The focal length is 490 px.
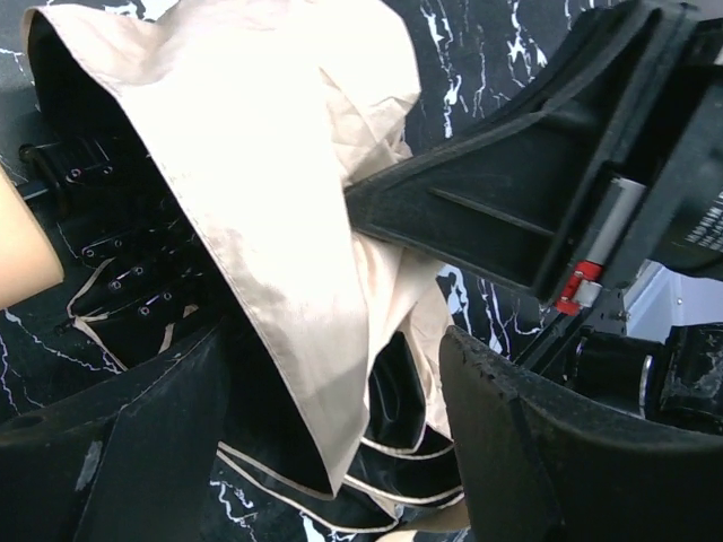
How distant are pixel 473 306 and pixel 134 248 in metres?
0.231

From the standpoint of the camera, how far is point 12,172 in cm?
15.2

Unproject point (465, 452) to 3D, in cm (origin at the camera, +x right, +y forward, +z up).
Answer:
(2.5, 11.7, -4.3)

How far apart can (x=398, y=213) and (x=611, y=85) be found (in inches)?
3.15

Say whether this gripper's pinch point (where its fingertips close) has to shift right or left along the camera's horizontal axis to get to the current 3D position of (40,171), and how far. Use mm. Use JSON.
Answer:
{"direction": "left", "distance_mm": 86}

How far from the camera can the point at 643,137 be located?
16.0 cm

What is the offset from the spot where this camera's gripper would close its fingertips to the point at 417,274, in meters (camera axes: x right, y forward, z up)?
(0.031, 0.044, 0.018)

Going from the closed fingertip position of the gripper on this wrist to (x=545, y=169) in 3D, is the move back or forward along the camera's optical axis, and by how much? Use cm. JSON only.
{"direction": "forward", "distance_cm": 2.2}

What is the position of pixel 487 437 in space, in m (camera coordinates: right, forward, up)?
(0.026, 0.101, -0.034)

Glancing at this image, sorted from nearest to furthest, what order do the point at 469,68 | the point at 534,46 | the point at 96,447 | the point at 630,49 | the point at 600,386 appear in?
the point at 96,447 → the point at 630,49 → the point at 469,68 → the point at 534,46 → the point at 600,386

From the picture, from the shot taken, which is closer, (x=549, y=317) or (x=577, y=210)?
(x=577, y=210)

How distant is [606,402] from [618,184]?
0.989 feet

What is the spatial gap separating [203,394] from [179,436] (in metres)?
0.018

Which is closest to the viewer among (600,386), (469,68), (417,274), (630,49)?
(630,49)

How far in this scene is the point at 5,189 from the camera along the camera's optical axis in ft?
0.376

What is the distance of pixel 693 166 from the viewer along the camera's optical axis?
0.149 m

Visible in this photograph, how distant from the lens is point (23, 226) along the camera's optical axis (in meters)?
0.117

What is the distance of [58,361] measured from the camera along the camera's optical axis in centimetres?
16.5

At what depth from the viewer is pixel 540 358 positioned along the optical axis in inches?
15.63

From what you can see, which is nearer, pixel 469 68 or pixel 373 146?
pixel 373 146

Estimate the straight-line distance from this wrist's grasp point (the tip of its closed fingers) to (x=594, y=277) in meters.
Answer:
0.090

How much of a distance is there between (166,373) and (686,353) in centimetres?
37.5

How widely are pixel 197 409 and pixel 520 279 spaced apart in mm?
122

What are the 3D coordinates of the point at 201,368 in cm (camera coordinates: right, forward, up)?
(-3.9, 11.6, -2.4)

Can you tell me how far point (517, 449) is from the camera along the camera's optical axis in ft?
0.275

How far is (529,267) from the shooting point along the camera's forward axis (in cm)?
18.0

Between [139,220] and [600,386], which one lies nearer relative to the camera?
[139,220]
